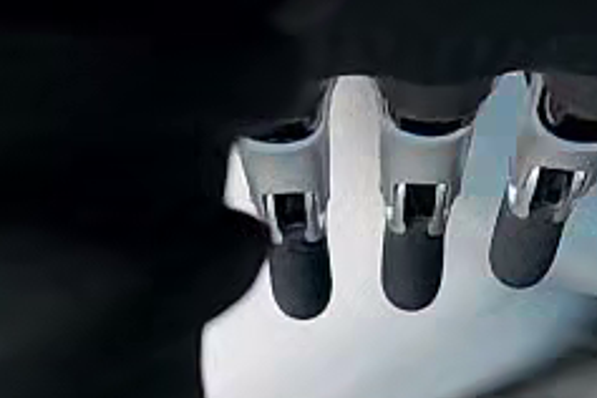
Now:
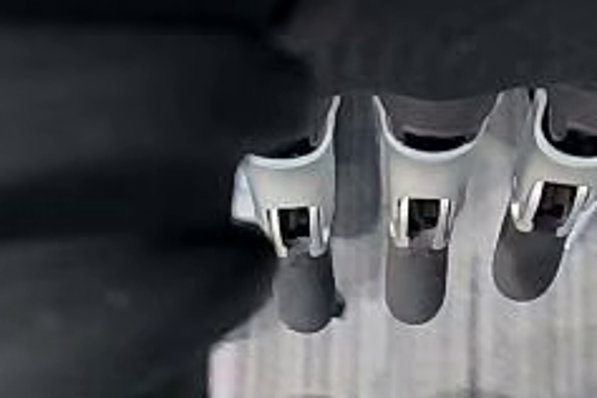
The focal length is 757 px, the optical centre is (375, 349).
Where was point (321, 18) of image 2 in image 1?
on the gripper
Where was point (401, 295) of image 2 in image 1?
moved
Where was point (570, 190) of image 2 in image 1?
on the gripper
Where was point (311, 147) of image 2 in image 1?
on the gripper
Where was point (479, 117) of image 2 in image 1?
on the gripper
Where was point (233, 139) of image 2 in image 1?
on the gripper
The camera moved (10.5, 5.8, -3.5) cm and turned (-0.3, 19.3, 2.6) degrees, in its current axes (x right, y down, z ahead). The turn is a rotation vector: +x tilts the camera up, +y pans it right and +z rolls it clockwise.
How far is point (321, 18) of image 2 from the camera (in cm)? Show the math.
In image 1: it moves with the camera, so can't triangulate
Depth by eye ≈ 6.5 cm
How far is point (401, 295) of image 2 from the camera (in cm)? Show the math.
In image 1: it moved, so can't triangulate
Depth by eye ≈ 17.2 cm
